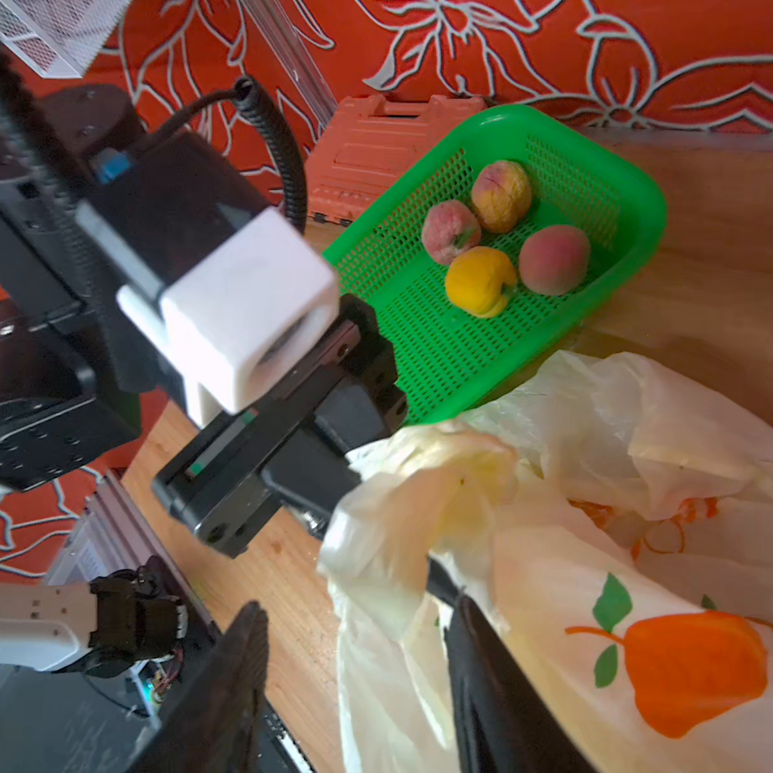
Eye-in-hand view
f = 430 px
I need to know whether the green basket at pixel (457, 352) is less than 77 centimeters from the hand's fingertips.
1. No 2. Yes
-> 2
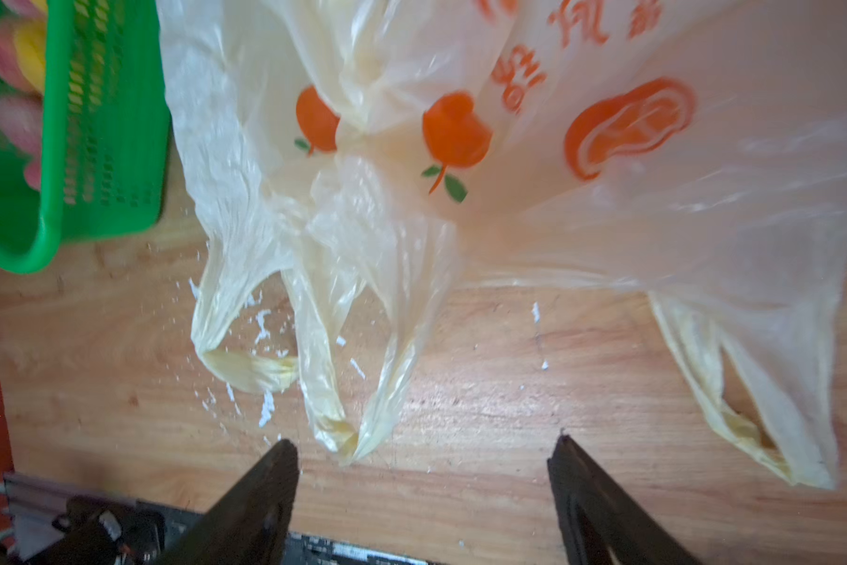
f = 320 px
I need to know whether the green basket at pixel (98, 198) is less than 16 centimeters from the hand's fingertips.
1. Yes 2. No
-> 2
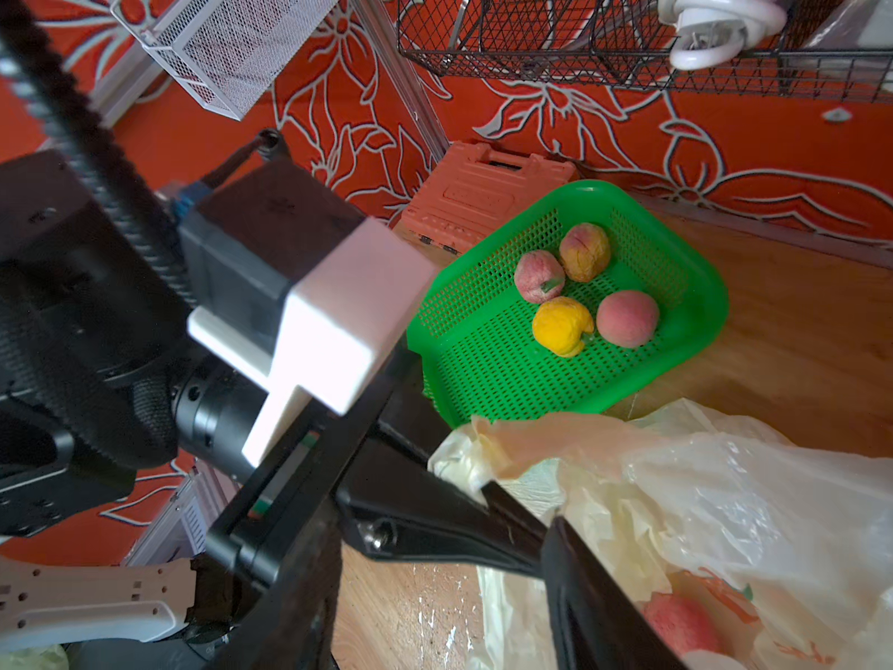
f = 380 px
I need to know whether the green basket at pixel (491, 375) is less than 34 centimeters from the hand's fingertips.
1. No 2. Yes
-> 1
